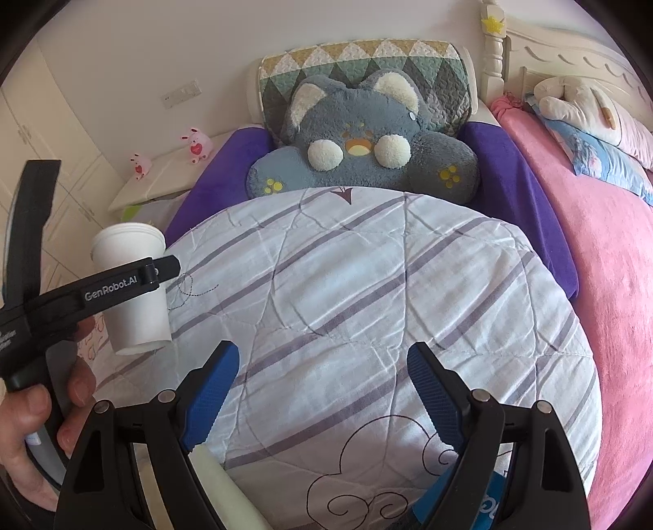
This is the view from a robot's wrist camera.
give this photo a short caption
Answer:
a handheld gripper in a cosy bedroom
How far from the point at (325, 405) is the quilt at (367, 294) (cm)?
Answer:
Best guess: 8.7 cm.
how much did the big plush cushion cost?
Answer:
i can't tell what it cost from a photo.
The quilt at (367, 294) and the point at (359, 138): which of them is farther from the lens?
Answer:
The point at (359, 138) is the farther one.
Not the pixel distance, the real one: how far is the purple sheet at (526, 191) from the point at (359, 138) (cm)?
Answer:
~42.9 cm
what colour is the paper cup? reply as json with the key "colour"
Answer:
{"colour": "white"}
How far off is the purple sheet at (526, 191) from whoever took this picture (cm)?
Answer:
The purple sheet at (526, 191) sits about 36.4 cm away.
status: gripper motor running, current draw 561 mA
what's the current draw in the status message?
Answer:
561 mA
